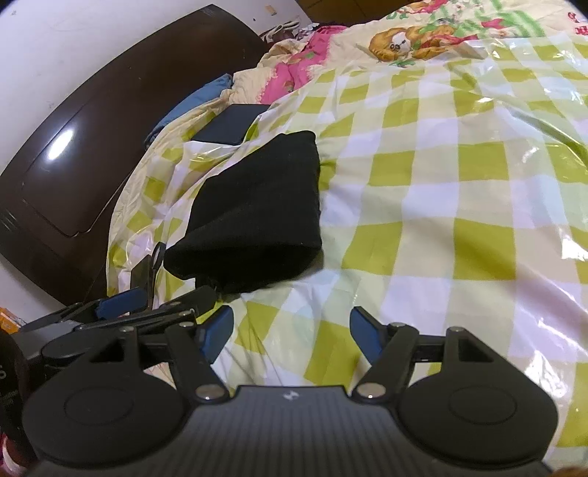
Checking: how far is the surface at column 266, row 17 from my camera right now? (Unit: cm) 142.2 cm
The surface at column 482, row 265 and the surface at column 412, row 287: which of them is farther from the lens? the surface at column 412, row 287
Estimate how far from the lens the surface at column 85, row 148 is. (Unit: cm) 71.5 cm
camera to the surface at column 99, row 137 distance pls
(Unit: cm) 74.6 cm
